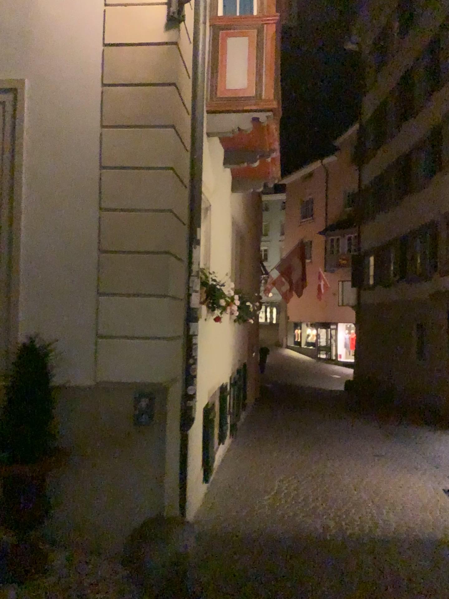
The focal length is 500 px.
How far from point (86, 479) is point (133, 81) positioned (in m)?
2.94

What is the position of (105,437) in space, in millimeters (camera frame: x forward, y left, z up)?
(3602, 852, -1041)

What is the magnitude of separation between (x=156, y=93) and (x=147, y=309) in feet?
5.24

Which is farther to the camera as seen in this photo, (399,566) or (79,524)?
(399,566)

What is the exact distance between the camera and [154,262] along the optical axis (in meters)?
3.66

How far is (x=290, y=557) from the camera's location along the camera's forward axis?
406cm

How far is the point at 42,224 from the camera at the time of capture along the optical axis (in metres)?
3.78

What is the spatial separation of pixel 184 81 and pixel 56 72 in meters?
0.98

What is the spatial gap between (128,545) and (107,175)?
2.67 meters

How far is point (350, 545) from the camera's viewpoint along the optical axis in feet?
14.2

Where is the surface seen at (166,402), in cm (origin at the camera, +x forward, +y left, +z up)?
(356, 41, -78)

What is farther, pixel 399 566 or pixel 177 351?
pixel 399 566

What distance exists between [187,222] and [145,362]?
1.14m

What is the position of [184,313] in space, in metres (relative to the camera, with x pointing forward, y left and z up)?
(4.02, 0.31, -0.17)

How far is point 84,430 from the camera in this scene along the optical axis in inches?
143

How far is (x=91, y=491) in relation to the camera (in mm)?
3596

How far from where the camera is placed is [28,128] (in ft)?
12.5

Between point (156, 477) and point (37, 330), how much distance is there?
140 centimetres

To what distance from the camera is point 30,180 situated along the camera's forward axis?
12.5ft

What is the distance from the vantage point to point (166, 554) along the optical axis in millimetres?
3307

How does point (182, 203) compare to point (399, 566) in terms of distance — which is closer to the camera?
point (182, 203)
